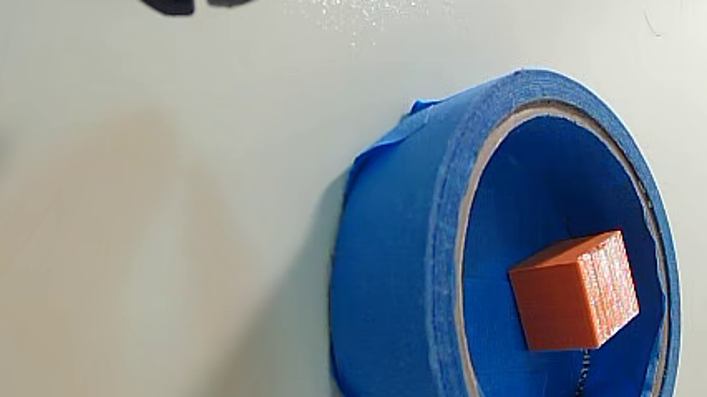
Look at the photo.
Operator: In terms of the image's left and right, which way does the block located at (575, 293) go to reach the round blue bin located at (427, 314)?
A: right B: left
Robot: B
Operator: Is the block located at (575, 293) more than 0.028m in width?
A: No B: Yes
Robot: A
